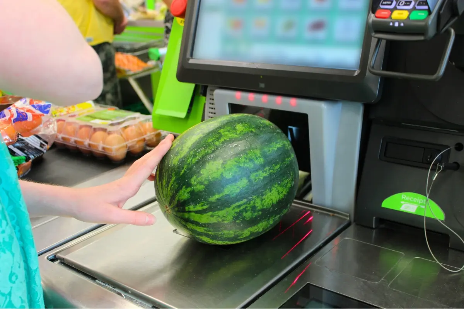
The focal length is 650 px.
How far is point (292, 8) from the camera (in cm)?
108.9
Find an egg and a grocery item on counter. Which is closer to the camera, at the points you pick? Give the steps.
Egg: at (134, 139), depth ≈ 144.0 cm
Grocery item on counter: at (228, 179), depth ≈ 98.4 cm
Depths: 98.4 < 144.0
Closer: grocery item on counter
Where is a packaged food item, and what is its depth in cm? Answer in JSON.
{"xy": [107, 132], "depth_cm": 143.2}
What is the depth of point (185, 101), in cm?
134.8
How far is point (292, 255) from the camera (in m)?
1.026
